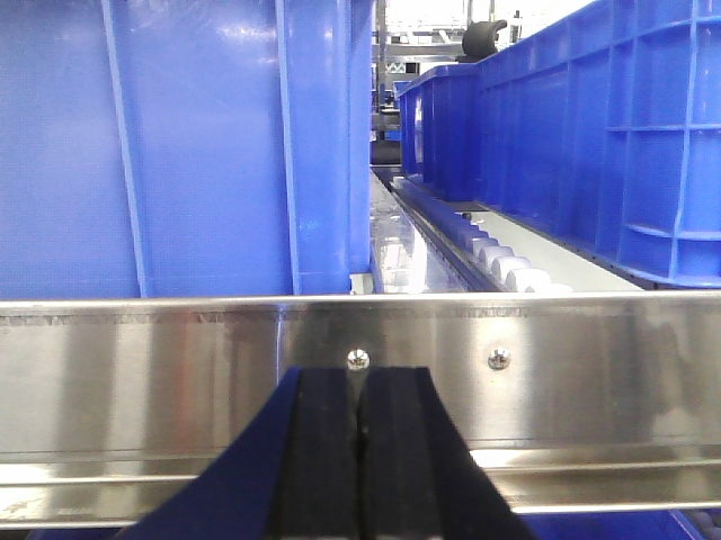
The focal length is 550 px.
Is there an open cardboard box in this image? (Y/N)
N
Which is the more distant of pixel (x=156, y=57) and pixel (x=439, y=485)?
pixel (x=156, y=57)
Can you see the rail? (Y/N)
Y
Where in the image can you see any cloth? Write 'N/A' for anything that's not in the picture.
N/A
